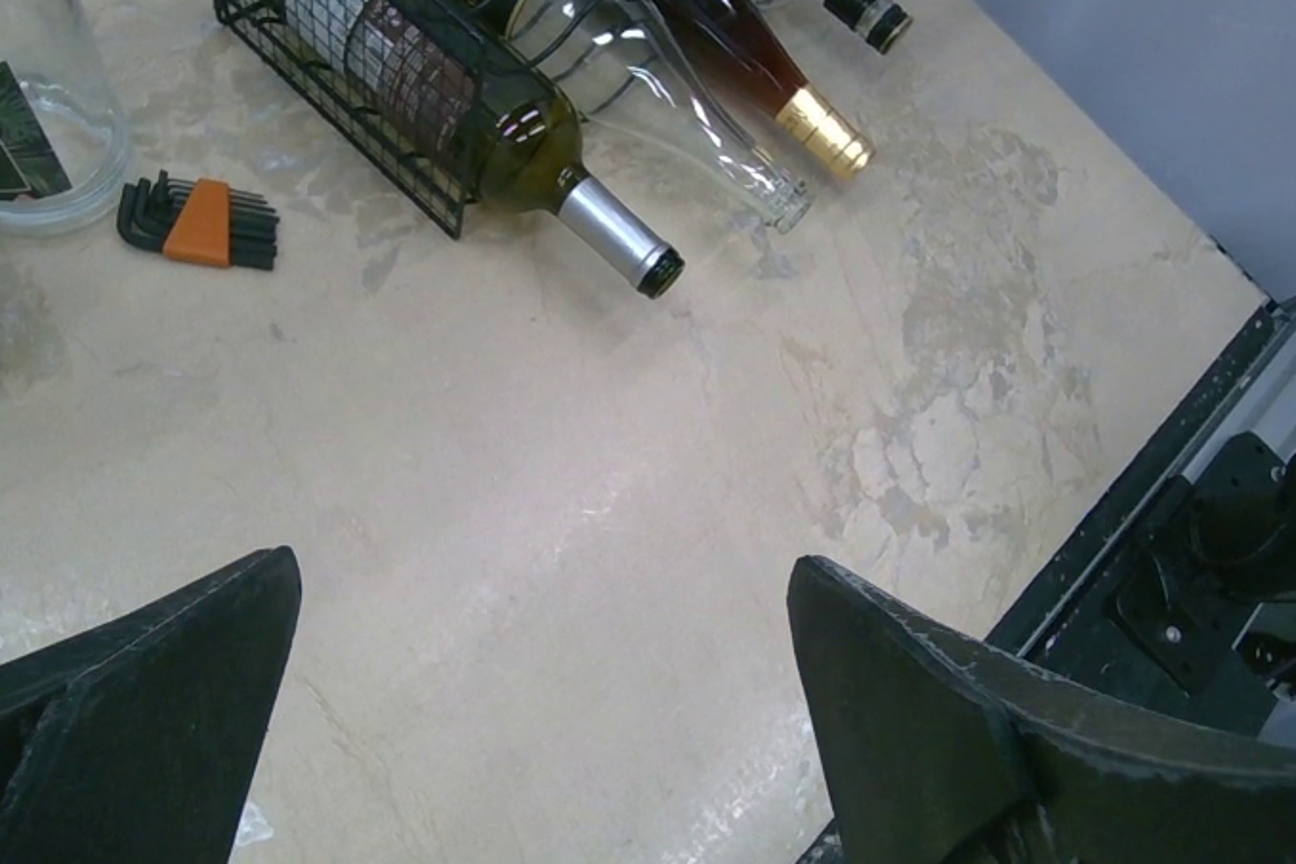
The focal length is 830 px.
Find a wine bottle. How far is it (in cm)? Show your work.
Pixel: (621, 67)
Opposite edges: (595, 120), (669, 35)
Apparent size = sqrt((669 - 595)^2 + (120 - 35)^2) = 113 px
Physical size: about 6.4 cm
Depth = focal length * physical size / apparent size = 830 * 6.4 / 113 = 47.0 cm
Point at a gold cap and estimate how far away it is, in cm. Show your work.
Pixel: (812, 119)
Opposite edges: (791, 101), (862, 167)
Apparent size = sqrt((862 - 791)^2 + (167 - 101)^2) = 97 px
Physical size: about 6.2 cm
Depth = focal length * physical size / apparent size = 830 * 6.2 / 97 = 53.1 cm
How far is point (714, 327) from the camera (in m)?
0.498
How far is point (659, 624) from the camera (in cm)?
42.3
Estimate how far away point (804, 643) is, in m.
0.138
